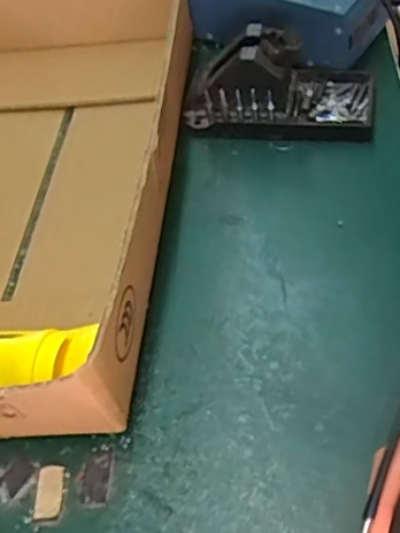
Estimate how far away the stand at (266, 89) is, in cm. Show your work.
Edges: (189, 89), (374, 97)
True size ~ 15.5 cm
Size in the image = sqrt((374 - 189)**2 + (97 - 89)**2) = 185 px
Focal length ~ 650 px
Depth = focal length * true size / size in the image = 650 * 15.5 / 185 = 54.5 cm
